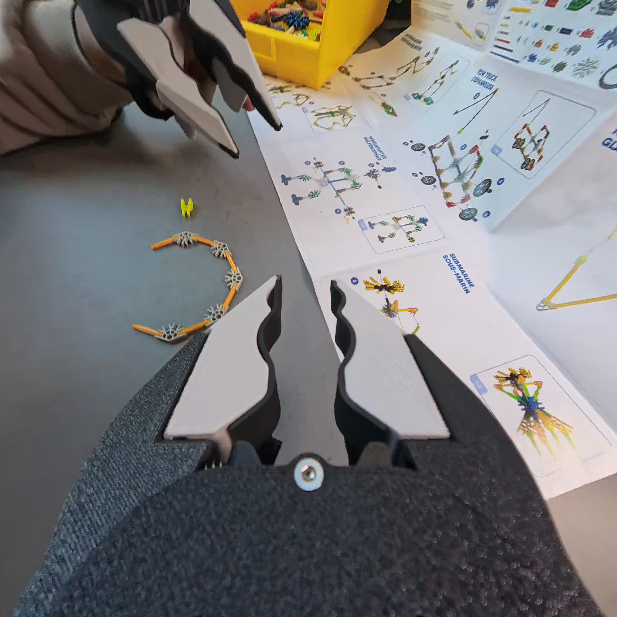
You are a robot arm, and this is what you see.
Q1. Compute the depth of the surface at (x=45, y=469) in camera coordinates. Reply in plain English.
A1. Seen from the camera, the surface at (x=45, y=469) lies at a depth of 15.7 cm.

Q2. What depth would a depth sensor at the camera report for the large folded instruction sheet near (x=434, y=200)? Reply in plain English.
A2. The image puts the large folded instruction sheet near (x=434, y=200) at a depth of 27.2 cm.

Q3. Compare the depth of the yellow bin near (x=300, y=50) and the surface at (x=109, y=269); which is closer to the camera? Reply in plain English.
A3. Checking the yellow bin near (x=300, y=50) against the surface at (x=109, y=269), the one with less depth is the surface at (x=109, y=269).

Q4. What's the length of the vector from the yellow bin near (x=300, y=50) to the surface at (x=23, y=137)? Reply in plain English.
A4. Between the yellow bin near (x=300, y=50) and the surface at (x=23, y=137), the distance is 31.9 cm.

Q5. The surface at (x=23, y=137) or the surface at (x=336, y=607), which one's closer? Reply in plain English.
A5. Of the surface at (x=336, y=607) and the surface at (x=23, y=137), the one in front from the camera's view is the surface at (x=336, y=607).

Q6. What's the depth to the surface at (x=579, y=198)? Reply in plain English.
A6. From the lens, the surface at (x=579, y=198) is about 19.8 cm away.

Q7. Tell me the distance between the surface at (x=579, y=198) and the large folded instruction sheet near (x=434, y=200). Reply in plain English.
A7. The distance separating the surface at (x=579, y=198) and the large folded instruction sheet near (x=434, y=200) is roughly 10.9 cm.

